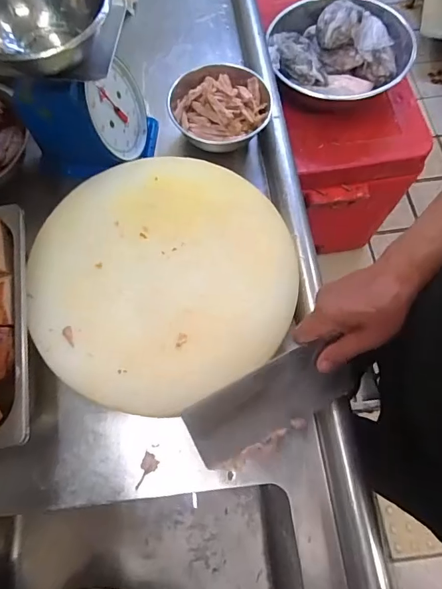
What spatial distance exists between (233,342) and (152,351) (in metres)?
0.10

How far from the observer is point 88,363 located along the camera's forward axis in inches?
19.97

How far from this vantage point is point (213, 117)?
25.67 inches

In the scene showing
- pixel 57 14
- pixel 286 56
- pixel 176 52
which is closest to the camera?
pixel 57 14

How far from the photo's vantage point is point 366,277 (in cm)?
43.4

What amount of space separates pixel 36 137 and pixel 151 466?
1.723 ft

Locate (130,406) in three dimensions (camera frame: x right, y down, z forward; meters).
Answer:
(-0.109, 0.129, 0.495)

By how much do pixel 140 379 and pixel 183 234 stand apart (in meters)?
0.21

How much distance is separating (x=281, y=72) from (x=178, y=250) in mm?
657

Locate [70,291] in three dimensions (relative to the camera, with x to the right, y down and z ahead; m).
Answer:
(-0.202, -0.008, 0.543)

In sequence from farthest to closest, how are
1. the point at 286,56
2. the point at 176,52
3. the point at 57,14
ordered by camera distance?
the point at 286,56 > the point at 176,52 > the point at 57,14

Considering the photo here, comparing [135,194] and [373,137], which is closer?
[135,194]

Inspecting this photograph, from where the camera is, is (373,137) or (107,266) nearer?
(107,266)

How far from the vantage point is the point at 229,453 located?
463mm

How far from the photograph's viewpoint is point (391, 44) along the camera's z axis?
1006 millimetres

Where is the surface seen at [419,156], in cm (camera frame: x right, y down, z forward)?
(49.4, -35.3, 103.4)

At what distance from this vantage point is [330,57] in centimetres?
99.5

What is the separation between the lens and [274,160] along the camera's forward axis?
690mm

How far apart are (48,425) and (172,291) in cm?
28.1

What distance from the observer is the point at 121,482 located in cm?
54.6

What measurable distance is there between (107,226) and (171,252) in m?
0.10

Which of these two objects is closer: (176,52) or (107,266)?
(107,266)

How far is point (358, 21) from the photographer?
0.97 metres
